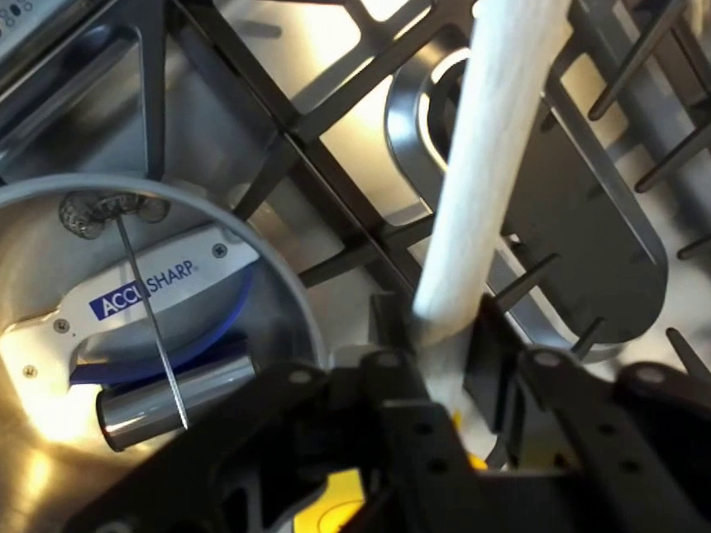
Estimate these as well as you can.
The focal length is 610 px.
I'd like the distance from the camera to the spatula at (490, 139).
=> 12.8 centimetres.
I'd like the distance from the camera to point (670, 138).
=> 41.0 centimetres.
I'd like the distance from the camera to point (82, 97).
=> 30.8 centimetres.
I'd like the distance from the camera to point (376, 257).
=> 35.1 centimetres.
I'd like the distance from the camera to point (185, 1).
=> 30.4 centimetres.
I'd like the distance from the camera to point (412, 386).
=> 11.9 centimetres.
